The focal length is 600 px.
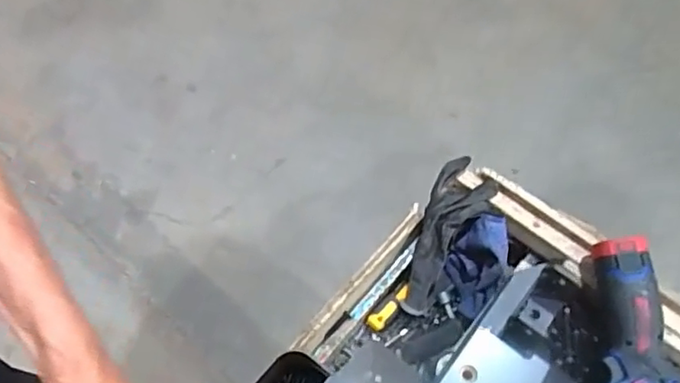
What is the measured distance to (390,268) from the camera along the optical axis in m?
0.69

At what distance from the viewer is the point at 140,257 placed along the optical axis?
1.31m

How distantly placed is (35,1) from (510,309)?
1.69 meters

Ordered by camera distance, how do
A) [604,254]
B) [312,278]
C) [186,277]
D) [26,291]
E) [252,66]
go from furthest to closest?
[252,66]
[312,278]
[186,277]
[604,254]
[26,291]

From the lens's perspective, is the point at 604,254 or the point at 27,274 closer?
the point at 27,274

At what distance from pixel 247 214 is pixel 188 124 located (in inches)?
11.06

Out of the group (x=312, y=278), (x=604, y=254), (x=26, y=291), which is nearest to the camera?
(x=26, y=291)

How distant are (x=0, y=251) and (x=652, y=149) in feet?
4.83

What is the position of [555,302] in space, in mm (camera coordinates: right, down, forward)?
(240, 124, 673)

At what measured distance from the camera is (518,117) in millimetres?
1570

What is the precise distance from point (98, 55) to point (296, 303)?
881mm

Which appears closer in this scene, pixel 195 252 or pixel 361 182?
pixel 195 252

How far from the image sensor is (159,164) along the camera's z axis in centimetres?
149.2

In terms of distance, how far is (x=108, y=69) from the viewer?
5.183 ft

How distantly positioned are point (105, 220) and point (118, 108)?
13.48 inches

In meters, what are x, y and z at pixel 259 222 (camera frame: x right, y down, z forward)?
(-0.197, 0.075, 1.465)

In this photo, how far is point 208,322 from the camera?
124.7 centimetres

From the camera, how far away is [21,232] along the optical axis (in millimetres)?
387

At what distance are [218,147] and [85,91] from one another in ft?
1.30

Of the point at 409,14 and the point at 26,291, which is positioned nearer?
the point at 26,291

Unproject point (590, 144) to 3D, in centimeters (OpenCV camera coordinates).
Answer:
(62.6, -11.8, 150.2)

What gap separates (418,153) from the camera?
5.050 feet

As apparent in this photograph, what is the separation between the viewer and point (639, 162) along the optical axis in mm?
1456
